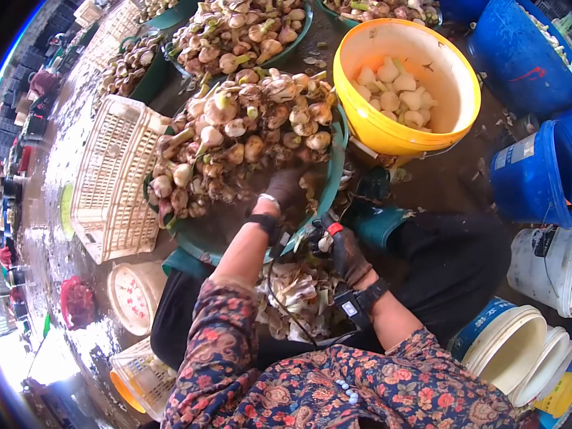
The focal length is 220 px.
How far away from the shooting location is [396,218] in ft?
1.384

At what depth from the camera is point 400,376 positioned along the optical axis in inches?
6.47

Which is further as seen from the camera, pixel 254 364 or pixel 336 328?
pixel 336 328

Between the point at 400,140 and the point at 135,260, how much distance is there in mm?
1091

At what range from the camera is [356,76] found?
454 mm

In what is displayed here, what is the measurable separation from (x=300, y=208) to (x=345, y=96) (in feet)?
0.936

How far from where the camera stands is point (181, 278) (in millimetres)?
482

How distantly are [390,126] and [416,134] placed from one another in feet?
0.154

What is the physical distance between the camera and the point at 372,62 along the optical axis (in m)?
0.438

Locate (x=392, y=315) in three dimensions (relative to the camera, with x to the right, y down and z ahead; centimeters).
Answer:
(17.6, 17.1, 31.2)

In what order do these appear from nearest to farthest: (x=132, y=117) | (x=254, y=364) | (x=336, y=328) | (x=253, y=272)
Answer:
(x=254, y=364)
(x=253, y=272)
(x=336, y=328)
(x=132, y=117)

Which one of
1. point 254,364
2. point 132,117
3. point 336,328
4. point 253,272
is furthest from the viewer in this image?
point 132,117

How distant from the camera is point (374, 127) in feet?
1.140

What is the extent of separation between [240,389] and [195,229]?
1.608 ft

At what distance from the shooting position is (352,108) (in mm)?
362

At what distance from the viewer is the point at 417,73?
0.430m

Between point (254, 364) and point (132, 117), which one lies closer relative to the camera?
point (254, 364)

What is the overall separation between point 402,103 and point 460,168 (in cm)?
29.0

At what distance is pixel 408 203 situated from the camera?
608 mm

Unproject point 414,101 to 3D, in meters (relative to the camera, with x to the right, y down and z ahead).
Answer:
(0.316, -0.290, 0.433)

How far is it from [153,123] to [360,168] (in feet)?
2.119

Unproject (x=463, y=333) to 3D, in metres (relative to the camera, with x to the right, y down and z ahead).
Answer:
(0.467, 0.323, 0.381)
